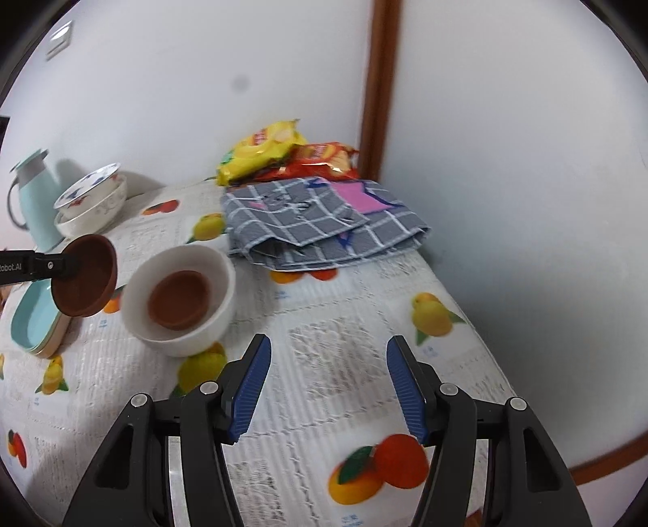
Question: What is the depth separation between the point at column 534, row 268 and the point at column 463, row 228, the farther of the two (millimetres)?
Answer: Roughly 129 mm

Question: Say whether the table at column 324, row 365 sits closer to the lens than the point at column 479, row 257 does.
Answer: Yes

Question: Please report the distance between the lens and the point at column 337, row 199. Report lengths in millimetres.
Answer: Roughly 363 mm

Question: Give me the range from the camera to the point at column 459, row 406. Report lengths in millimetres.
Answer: Roughly 63 mm

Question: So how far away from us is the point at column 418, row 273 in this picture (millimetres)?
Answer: Roughly 315 mm

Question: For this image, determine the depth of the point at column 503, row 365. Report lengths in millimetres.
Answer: Roughly 336 mm

